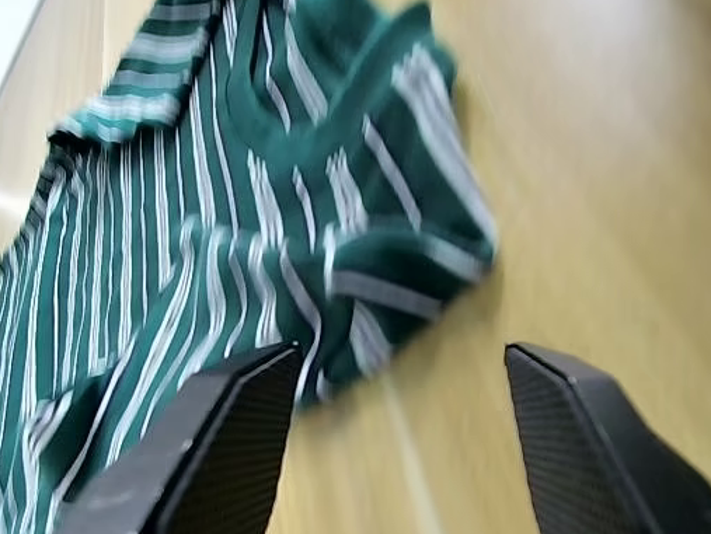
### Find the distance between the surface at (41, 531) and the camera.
20.7 centimetres

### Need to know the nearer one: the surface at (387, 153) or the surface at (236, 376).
the surface at (236, 376)

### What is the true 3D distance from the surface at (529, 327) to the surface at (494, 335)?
1.0 centimetres

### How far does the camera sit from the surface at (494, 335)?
11.6 centimetres

